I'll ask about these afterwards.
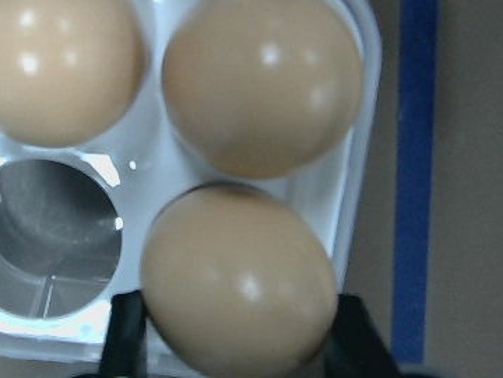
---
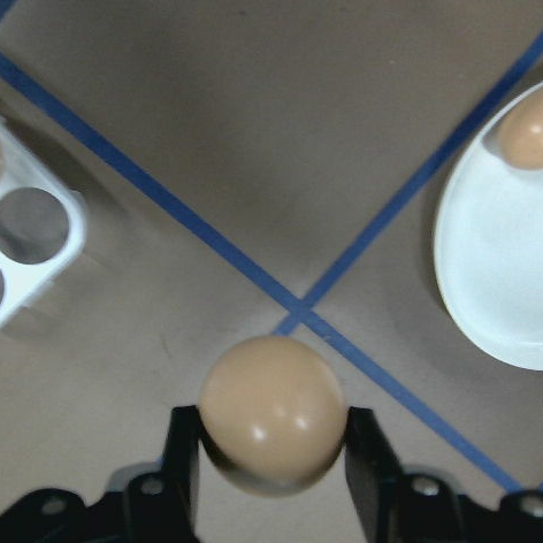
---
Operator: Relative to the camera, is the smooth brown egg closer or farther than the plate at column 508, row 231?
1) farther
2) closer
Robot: 2
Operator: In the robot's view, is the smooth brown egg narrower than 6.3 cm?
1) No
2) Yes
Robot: 2
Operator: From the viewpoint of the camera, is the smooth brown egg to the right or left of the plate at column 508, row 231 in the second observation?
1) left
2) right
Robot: 1
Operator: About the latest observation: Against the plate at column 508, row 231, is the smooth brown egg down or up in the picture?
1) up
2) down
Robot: 2
